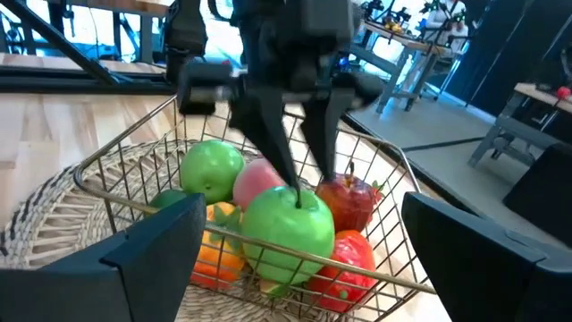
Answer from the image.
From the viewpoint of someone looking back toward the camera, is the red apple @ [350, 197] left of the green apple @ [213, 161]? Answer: Yes.
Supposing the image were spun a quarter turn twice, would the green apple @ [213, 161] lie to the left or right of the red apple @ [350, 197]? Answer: Right.
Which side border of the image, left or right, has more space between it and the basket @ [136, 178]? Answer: Right.
